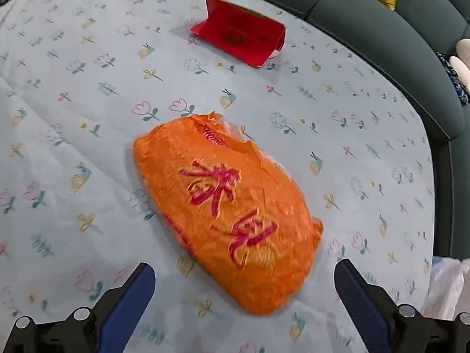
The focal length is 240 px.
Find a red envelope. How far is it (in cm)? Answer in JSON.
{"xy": [245, 33], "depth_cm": 21.9}
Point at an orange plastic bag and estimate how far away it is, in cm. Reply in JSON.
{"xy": [232, 206], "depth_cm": 14.1}
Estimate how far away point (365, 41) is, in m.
0.534
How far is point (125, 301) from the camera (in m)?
0.080
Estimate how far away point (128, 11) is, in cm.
19.9
